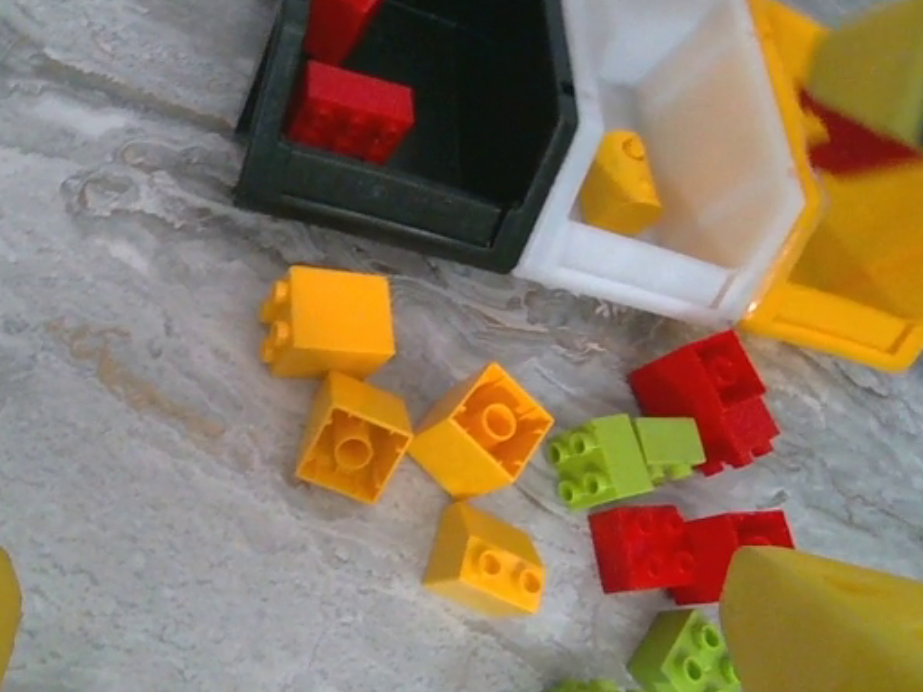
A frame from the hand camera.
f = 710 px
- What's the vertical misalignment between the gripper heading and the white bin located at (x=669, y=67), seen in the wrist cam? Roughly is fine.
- 3 centimeters up
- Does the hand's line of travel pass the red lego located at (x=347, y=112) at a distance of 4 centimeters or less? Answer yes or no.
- Yes
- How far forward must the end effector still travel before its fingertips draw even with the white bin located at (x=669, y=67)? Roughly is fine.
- 36 centimeters
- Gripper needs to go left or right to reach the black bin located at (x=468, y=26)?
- Right
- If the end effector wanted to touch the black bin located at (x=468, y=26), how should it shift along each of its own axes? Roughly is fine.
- 5 centimeters right / 5 centimeters up / 34 centimeters forward
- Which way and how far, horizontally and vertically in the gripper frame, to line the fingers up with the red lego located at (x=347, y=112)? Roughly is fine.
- 1 centimeter left / 2 centimeters up
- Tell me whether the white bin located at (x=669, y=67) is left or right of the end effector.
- Right
